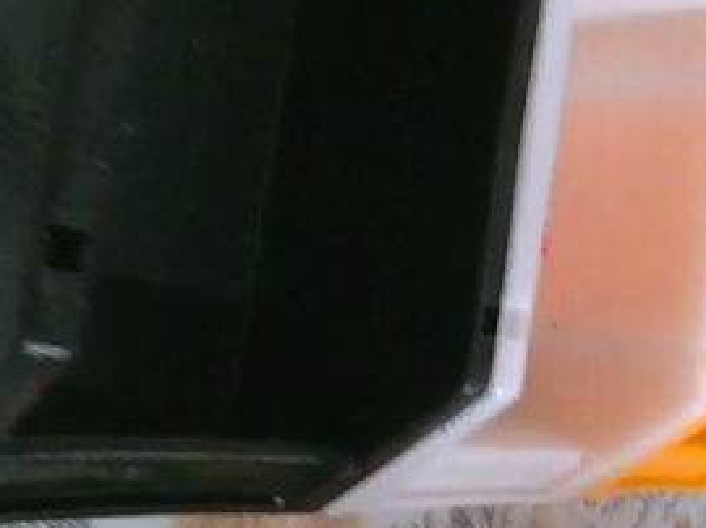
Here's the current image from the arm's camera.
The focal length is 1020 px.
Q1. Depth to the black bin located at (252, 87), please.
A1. Around 0.276 meters.

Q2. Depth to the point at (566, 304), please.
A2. Around 0.353 meters.

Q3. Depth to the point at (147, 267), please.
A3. Around 0.256 meters.

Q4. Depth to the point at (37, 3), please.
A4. Around 0.172 meters.

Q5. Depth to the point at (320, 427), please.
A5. Around 0.257 meters.

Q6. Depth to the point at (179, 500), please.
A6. Around 0.230 meters.

